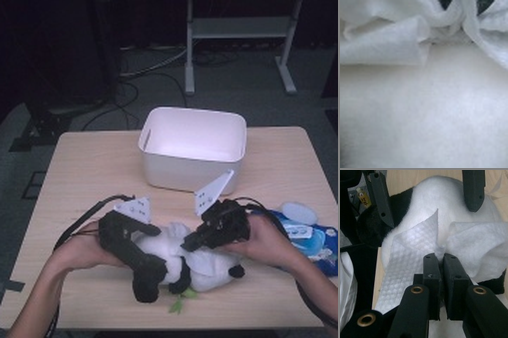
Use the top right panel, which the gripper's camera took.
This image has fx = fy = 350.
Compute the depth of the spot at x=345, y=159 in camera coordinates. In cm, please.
9.2 centimeters
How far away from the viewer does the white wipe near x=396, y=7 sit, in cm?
10.7 centimeters
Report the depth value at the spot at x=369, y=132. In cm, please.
9.4 centimeters
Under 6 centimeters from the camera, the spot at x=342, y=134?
no
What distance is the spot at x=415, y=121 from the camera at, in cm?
9.2 centimeters
